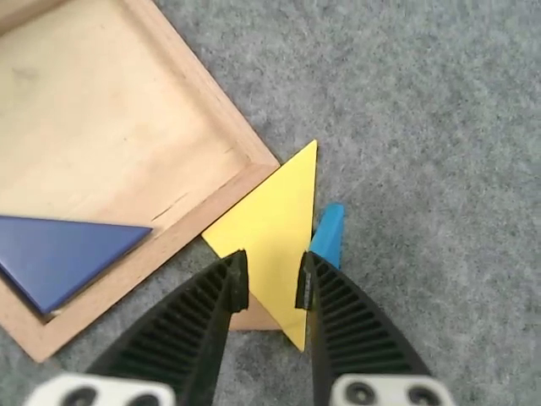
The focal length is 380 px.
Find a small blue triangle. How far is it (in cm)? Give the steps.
Pixel: (49, 257)
Edge pixels: (69, 296), (75, 221)
Apparent size = √((75 - 69)² + (296 - 221)²) = 75 px
Actual size ≈ 2.8 cm
Distance = focal length · actual size / apparent size = 380 · 2.8 / 75 = 14.2 cm
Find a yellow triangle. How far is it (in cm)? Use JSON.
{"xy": [269, 224], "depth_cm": 17.0}
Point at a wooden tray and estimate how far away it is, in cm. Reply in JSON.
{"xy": [121, 133], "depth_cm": 16.1}
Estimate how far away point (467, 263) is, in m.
0.21
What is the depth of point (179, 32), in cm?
17.6
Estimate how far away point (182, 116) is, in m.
0.17
